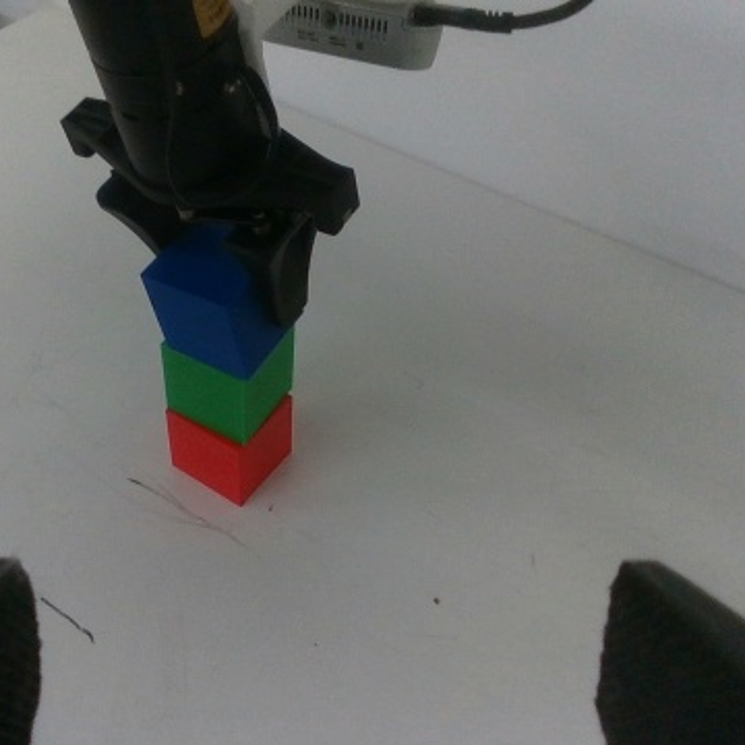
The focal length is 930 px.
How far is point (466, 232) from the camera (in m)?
0.699
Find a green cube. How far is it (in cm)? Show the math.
Location: (226, 402)
Edge pixels: (166, 398), (289, 384)
Apparent size = √((289 − 166)² + (398 − 384)²) = 124 px
Real size ≈ 6.6 cm
Distance = focal length × real size / apparent size = 930 × 6.6 / 124 = 49.5 cm
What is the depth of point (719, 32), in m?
0.567
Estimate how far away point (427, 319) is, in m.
0.634
